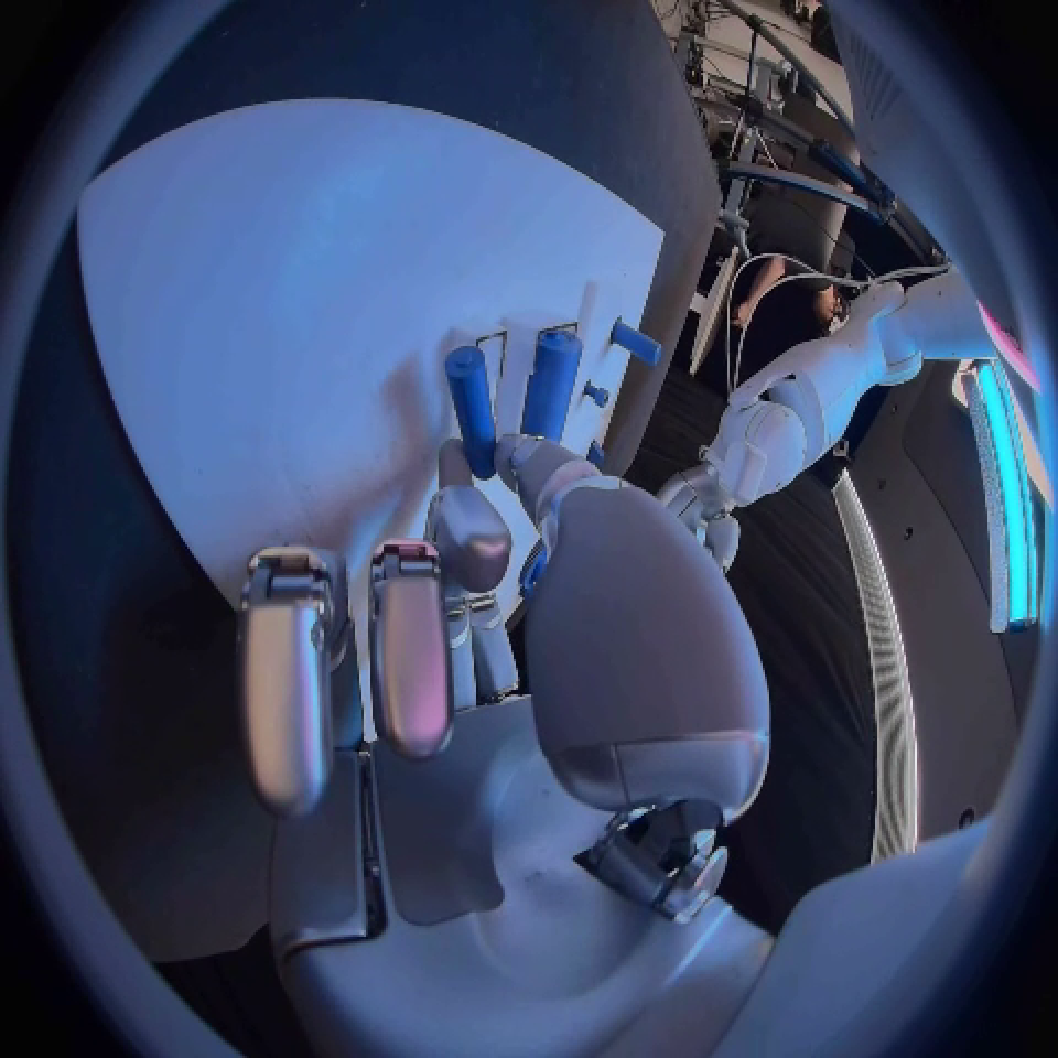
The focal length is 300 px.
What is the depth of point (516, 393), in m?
0.144
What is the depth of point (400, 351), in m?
0.096
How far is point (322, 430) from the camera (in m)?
0.085
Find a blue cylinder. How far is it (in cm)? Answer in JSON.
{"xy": [549, 391], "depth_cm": 14.2}
